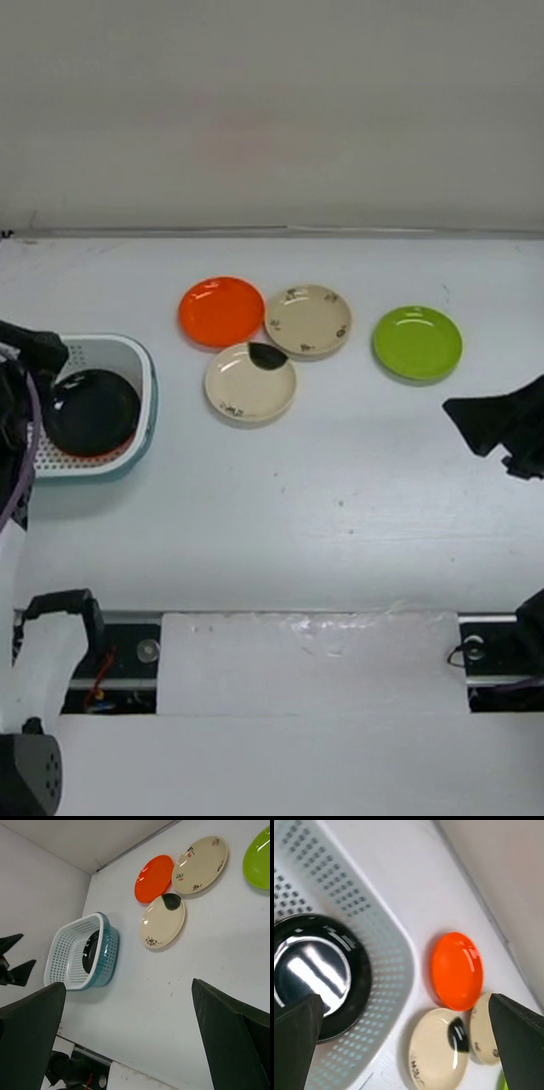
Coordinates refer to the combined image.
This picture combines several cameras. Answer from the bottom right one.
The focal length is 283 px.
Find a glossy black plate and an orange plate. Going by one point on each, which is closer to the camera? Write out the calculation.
Glossy black plate: at (310, 976), depth ≈ 34.3 cm
Orange plate: at (457, 970), depth ≈ 54.6 cm
Depths: 34.3 < 54.6
Answer: glossy black plate
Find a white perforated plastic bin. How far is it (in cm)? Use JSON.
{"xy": [388, 928], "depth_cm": 36.6}
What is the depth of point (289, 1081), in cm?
11.2
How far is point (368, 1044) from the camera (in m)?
0.327
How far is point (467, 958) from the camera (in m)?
0.566
